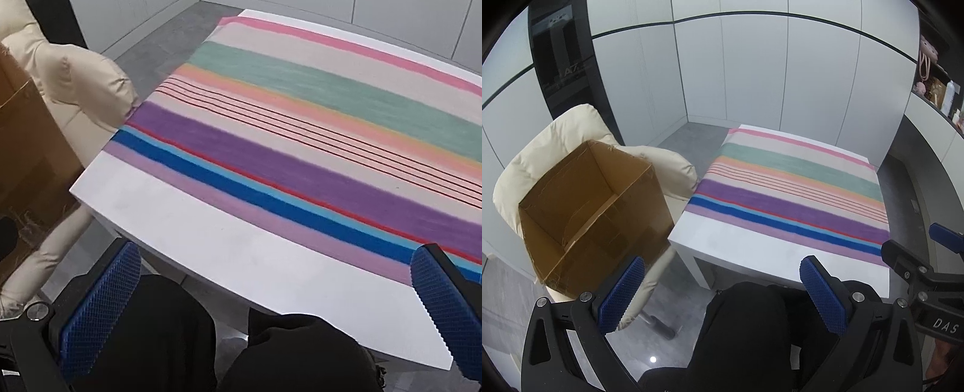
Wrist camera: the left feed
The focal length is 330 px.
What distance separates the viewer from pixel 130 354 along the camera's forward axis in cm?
28.2

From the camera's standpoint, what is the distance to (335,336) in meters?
0.237

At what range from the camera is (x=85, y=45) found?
1.206m

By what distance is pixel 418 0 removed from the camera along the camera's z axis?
0.957m

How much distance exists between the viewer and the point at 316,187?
16.11 inches

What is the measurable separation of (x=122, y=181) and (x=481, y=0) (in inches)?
50.53

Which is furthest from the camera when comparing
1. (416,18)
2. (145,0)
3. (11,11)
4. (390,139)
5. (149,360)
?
(145,0)

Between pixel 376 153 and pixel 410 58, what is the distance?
0.264 metres

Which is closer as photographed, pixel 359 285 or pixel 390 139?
pixel 359 285

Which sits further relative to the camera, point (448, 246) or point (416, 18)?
point (416, 18)

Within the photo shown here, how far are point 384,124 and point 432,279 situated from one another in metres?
0.413

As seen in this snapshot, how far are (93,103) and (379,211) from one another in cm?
50.8

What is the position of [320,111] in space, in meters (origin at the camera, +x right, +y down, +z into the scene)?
(0.121, -0.128, 0.475)

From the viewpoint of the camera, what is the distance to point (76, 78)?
533mm

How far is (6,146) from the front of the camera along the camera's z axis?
1.084ft

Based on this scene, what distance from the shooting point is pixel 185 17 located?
1.532 metres

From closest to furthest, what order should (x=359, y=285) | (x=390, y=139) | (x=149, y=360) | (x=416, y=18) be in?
(x=149, y=360) → (x=359, y=285) → (x=390, y=139) → (x=416, y=18)

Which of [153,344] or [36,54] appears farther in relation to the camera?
[36,54]

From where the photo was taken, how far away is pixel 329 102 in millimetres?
482

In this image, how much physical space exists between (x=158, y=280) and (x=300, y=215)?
18.7 cm

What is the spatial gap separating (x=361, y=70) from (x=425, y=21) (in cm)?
85.3

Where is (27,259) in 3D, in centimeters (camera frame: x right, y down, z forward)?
(-35.1, 11.6, 44.8)

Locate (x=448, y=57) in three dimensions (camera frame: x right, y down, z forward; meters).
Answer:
(0.862, -0.555, 1.068)
